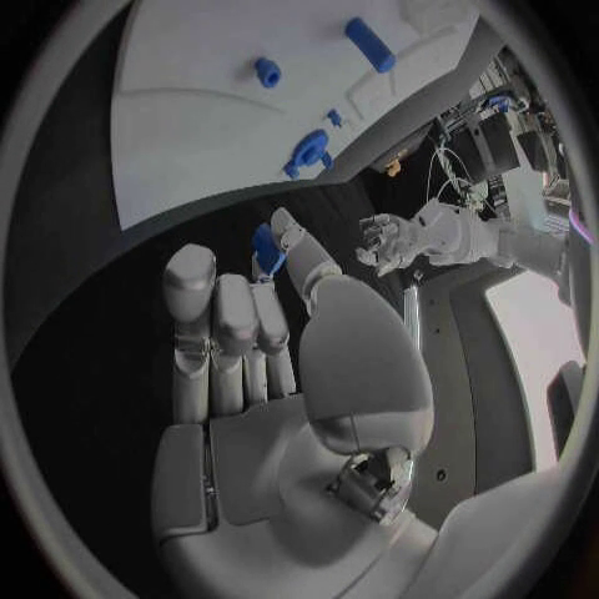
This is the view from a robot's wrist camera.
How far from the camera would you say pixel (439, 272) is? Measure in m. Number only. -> 2.191
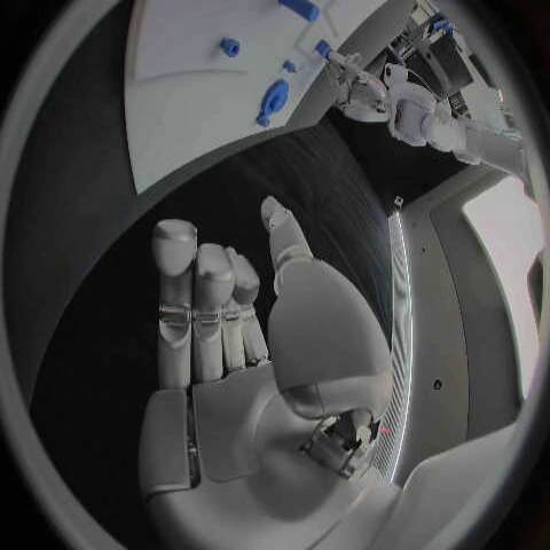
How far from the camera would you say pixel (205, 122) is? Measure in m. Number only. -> 0.147
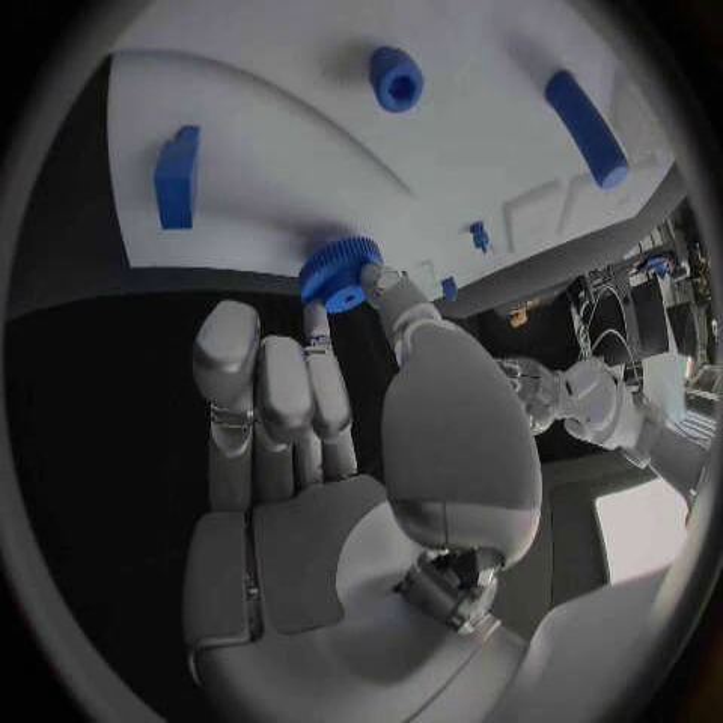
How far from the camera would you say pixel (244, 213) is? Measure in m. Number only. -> 0.087
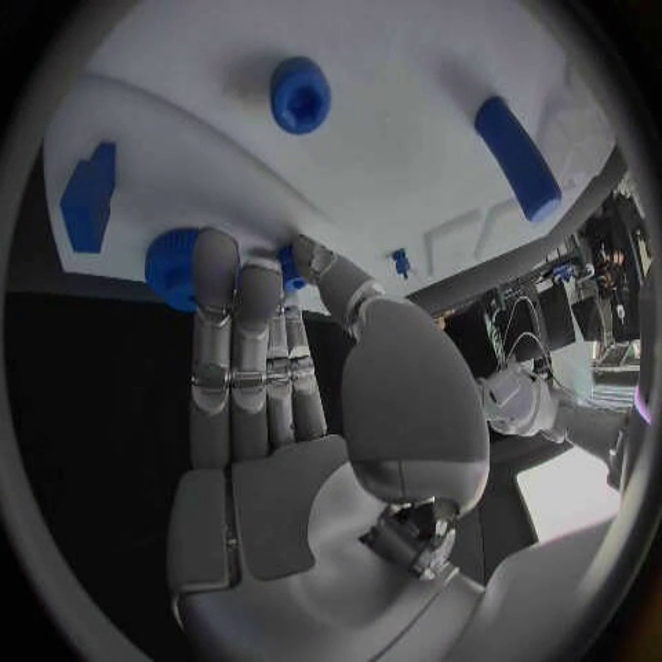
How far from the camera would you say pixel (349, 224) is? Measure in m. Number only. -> 0.103
